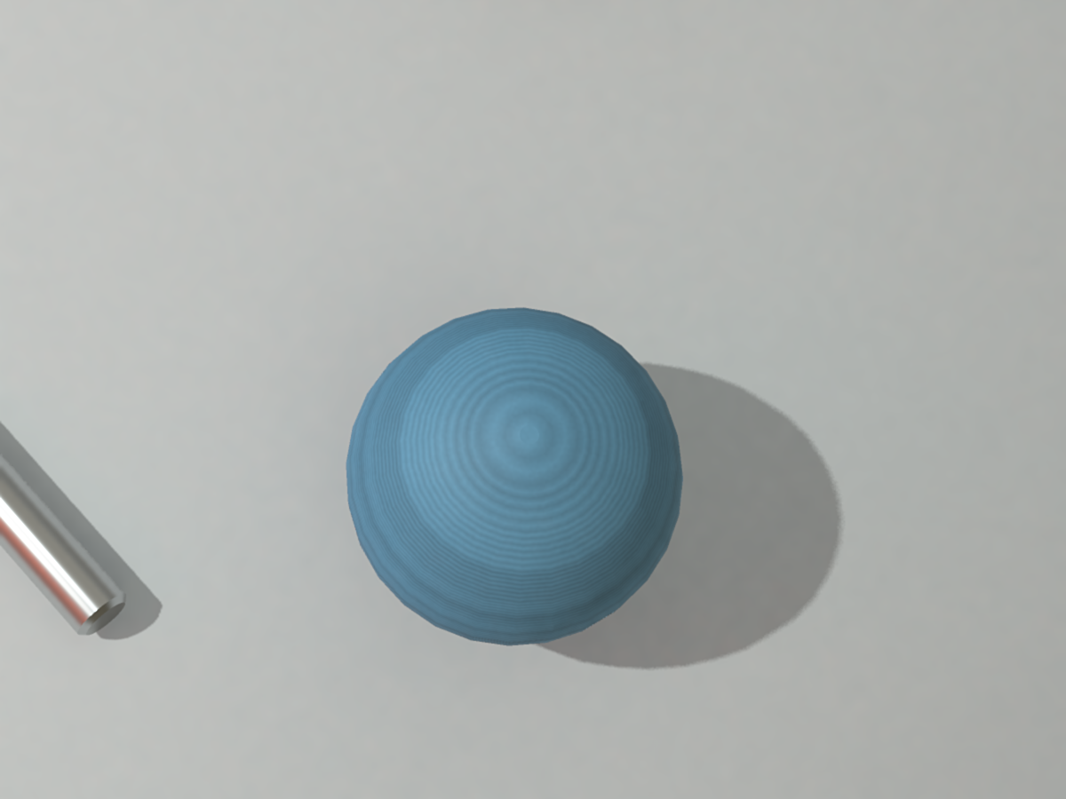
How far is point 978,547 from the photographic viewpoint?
27.2 centimetres

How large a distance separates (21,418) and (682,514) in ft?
0.411

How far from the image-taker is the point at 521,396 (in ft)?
0.700

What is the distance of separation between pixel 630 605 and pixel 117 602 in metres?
0.093

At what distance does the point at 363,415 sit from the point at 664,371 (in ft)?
0.236

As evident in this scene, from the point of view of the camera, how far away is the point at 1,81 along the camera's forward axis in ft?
0.917

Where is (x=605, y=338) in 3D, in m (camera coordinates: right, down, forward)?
(0.012, -0.010, 0.232)

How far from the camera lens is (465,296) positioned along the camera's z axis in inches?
10.88

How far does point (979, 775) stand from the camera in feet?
0.855

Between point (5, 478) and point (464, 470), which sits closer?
point (464, 470)

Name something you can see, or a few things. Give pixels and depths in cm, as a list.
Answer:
- ball [514,476]: 21.0 cm

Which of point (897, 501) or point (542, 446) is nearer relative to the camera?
point (542, 446)

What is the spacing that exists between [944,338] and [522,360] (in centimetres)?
10.7

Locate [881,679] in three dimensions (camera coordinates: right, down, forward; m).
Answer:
(0.065, 0.053, 0.264)

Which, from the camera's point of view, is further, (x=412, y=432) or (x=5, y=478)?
(x=5, y=478)

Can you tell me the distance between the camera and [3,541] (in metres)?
0.248

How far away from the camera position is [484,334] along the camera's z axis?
0.223 metres

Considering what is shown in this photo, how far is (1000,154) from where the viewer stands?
0.970 feet
